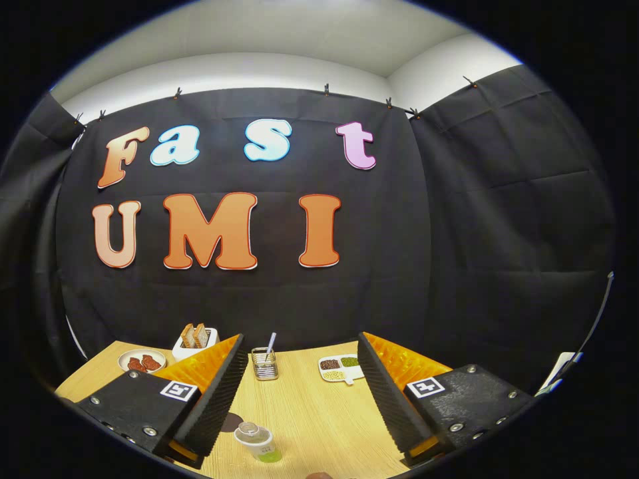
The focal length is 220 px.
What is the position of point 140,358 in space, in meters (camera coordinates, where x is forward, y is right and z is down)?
(0.459, -0.631, 0.489)

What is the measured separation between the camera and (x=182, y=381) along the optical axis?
0.217 feet

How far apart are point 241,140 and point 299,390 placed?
1016 mm

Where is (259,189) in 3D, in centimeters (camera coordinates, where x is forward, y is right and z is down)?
(74.3, -21.0, -20.5)

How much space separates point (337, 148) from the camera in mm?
831

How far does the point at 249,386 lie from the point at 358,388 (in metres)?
0.319

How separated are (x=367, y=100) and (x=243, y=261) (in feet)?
3.530

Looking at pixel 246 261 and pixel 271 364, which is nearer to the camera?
pixel 271 364

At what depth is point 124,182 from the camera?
2.000 ft

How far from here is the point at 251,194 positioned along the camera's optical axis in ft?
2.390

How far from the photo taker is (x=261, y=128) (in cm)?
76.3

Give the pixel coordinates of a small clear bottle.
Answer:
[258,442]

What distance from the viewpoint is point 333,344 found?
0.784m

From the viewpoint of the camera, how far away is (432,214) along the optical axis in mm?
927

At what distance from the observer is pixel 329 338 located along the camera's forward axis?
776 mm

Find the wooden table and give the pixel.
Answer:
[309,412]

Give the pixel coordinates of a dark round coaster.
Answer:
(231, 421)

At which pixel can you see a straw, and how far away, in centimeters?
[271,342], 59.7 centimeters

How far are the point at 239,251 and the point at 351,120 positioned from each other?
815mm

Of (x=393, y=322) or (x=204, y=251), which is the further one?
(x=393, y=322)
